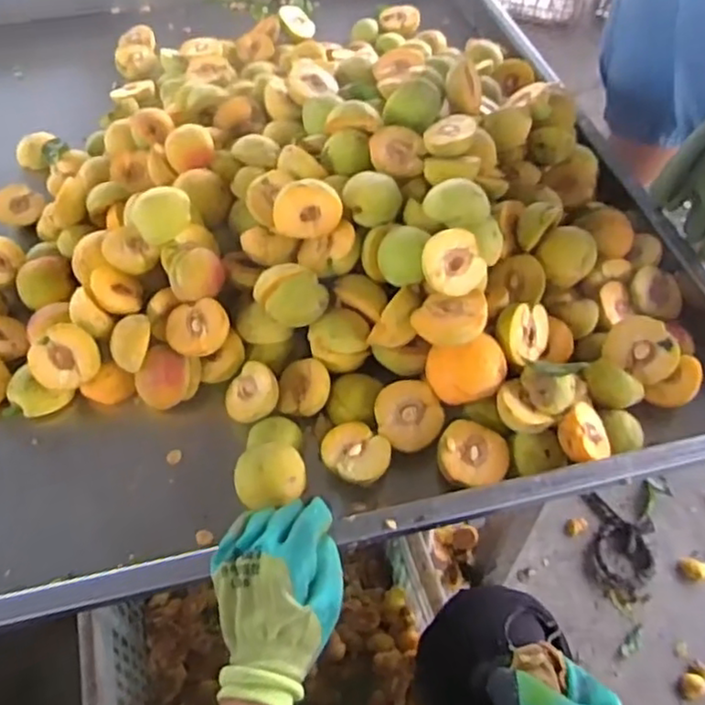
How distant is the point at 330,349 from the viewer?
0.66m

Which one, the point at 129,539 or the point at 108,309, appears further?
the point at 108,309

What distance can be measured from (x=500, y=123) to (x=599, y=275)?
225 millimetres

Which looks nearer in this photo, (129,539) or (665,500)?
(129,539)

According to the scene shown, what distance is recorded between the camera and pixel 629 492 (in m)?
1.08

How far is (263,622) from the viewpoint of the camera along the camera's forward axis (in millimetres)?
477

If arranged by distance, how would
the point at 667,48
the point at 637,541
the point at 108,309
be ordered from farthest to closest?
the point at 637,541
the point at 667,48
the point at 108,309

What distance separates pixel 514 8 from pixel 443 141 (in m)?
1.74

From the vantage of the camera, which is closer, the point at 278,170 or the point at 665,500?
the point at 278,170

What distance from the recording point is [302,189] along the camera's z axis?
25.52 inches

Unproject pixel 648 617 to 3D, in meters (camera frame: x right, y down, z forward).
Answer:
(0.423, 0.379, 0.962)

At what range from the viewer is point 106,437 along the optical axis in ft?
2.19

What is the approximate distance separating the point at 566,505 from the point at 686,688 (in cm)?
28.2

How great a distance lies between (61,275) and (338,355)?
33.9 centimetres

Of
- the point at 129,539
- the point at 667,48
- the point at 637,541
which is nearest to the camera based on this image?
the point at 129,539

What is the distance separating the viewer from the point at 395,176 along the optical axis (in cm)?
70.8

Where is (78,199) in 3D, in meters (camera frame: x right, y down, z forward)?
(-0.327, -0.182, 0.780)

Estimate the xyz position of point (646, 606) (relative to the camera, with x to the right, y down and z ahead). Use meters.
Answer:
(0.425, 0.367, 0.972)

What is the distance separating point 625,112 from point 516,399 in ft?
2.22

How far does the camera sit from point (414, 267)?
0.63m

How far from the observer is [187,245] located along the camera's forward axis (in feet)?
2.25

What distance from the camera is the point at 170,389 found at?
0.66m

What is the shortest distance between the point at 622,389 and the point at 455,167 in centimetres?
28.1
